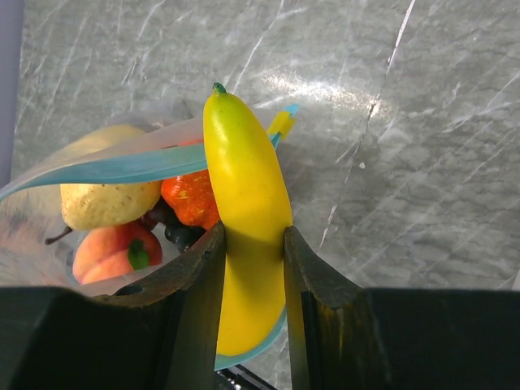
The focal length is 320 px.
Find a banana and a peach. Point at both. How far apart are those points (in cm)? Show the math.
Banana: pixel (252, 198), depth ≈ 13.0 cm
Peach: pixel (109, 249), depth ≈ 27.9 cm
Offset in the image plane ≈ 14.1 cm
Depth offset = 27.9 - 13.0 = 14.9 cm
Total distance = √(offset in the image plane² + depth offset²) = √(14.1² + 14.9²) = 20.5 cm
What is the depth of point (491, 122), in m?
0.232
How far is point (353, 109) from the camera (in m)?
0.273
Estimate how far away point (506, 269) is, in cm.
23.9
